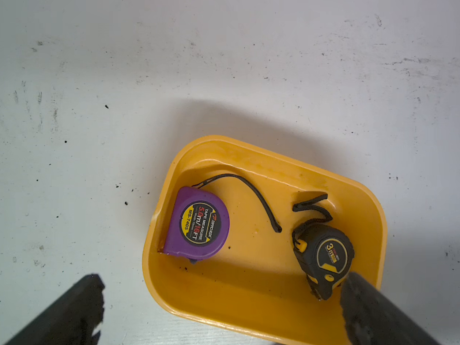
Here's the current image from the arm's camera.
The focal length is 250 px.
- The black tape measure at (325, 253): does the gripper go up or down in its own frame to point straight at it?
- Down
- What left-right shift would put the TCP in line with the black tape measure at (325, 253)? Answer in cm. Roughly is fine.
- Right: 12cm
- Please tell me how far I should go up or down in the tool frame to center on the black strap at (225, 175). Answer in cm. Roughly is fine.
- Down: 8cm
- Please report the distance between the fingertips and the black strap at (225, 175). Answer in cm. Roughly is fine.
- Around 21cm
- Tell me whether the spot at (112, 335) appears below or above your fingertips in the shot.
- Below
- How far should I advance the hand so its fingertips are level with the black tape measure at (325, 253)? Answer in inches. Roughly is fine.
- Around 5in
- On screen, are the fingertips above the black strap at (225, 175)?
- No
